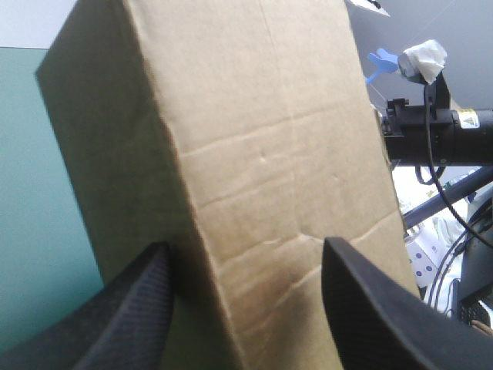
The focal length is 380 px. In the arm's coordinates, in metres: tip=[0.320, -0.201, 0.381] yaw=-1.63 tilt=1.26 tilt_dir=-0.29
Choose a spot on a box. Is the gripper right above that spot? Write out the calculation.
Box: pixel (216, 129)
Spot straight below the gripper: (248, 266)
Gap right in the picture: about -0.028 m
Gap up in the picture: about 0.024 m
Picture right, in the arm's axes = (cos(yaw), sin(yaw)) = (cos(-1.63), sin(-1.63)) = (-0.059, -0.998)
Picture up, in the arm's axes = (-sin(yaw), cos(yaw)) = (0.998, -0.059)
Move = gap right * picture right + gap up * picture up = -0.028 * (-0.059, -0.998) + 0.024 * (0.998, -0.059) = (0.026, 0.027) m
New position = tip + move = (0.320, -0.201) + (0.026, 0.027) = (0.346, -0.174) m
Distance to move = sqrt(0.026^2 + 0.027^2) = 0.037 m
Lined up (within 0.02 m)? 0.037 >= 0.02, so no
